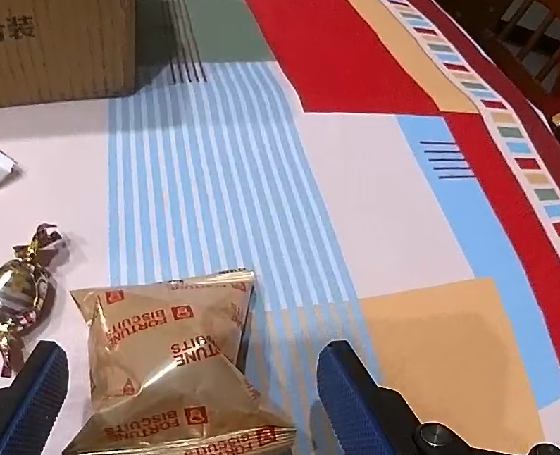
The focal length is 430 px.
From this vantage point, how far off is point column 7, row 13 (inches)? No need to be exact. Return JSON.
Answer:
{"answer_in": 6}
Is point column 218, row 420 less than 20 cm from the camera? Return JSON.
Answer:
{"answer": true}
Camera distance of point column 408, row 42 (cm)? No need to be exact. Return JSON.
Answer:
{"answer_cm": 33}
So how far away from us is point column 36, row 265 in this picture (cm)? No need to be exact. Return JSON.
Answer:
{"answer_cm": 15}
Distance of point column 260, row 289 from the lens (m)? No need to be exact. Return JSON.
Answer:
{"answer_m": 0.17}
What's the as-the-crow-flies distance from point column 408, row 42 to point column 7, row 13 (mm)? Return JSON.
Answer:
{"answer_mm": 296}
